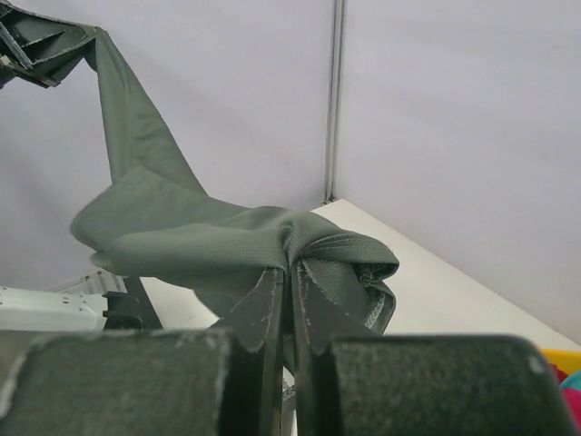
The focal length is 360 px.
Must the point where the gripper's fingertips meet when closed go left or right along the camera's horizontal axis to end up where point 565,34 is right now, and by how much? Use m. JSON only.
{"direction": "right", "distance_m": 0.453}

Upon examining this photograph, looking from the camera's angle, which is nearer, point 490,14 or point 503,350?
point 503,350

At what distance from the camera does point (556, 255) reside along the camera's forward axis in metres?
0.711

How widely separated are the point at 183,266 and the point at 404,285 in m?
0.796

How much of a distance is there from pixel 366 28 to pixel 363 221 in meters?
0.539

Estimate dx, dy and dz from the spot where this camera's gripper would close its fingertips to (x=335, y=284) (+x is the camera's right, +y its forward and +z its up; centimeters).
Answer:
(2.0, 0.1, -0.9)

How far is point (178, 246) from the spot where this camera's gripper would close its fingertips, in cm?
5.5

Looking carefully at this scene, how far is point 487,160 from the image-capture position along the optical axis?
0.765 m

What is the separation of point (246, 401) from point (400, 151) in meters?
0.988

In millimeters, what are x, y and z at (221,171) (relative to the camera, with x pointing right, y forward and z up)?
(-197, 1005, 147)

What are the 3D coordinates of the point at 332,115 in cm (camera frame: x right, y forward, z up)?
(13.0, 111.8, 33.8)

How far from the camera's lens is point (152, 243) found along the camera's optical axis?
170 millimetres

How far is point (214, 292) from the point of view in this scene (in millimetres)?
174

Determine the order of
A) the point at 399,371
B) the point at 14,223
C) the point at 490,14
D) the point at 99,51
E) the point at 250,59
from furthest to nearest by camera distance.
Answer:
the point at 250,59 > the point at 14,223 > the point at 490,14 > the point at 99,51 > the point at 399,371

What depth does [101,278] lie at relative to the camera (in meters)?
0.896

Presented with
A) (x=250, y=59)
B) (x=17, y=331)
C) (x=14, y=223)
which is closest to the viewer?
(x=17, y=331)

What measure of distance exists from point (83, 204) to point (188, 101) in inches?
13.86

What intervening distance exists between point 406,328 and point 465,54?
589 millimetres

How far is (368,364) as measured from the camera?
0.104 feet

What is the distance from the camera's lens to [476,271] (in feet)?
2.913

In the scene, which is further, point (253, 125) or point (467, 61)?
point (253, 125)

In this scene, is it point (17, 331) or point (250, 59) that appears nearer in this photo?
point (17, 331)

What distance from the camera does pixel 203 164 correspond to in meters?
0.964

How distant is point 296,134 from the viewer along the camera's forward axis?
1091 mm

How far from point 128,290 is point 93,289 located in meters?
0.093

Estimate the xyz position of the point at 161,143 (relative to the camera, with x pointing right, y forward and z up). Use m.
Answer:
(-0.123, 0.334, 0.076)

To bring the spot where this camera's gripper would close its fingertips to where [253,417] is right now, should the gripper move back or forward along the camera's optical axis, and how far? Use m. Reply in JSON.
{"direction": "back", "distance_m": 0.096}
